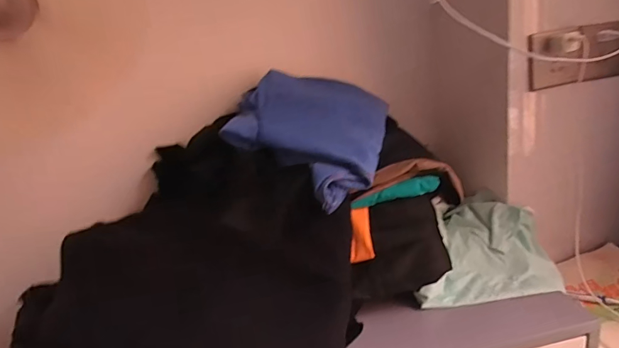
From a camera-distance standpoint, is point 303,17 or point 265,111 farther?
point 303,17

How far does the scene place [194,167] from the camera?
0.675 metres

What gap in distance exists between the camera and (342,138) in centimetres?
62.9

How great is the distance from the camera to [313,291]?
540 millimetres

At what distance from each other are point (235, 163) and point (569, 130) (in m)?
0.720

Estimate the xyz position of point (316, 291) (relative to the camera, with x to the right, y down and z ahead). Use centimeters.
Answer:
(0.9, 15.3, 54.0)

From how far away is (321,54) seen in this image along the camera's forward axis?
934mm

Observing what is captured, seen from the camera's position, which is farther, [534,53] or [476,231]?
[476,231]

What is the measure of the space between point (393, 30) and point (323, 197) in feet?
1.570

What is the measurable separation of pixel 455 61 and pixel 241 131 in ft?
1.515

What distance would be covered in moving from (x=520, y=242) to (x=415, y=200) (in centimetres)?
20.9

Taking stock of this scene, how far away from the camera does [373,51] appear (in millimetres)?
900

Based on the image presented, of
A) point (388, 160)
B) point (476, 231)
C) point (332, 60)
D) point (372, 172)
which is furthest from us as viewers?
point (332, 60)

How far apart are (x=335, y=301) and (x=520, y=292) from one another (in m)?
0.286

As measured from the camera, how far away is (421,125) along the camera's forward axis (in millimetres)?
921

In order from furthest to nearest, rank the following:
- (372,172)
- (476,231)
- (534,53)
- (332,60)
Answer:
(332,60) > (476,231) > (534,53) > (372,172)

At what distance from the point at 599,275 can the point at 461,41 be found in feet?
1.596

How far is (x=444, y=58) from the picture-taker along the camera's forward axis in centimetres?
83.5

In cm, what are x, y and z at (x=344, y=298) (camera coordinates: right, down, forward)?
(4.6, 16.4, 54.4)

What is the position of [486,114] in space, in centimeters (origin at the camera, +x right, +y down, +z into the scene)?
(35.3, -12.0, 82.3)

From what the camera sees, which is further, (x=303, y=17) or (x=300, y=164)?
(x=303, y=17)

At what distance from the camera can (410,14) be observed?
2.737 ft

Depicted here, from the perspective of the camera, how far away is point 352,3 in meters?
0.866
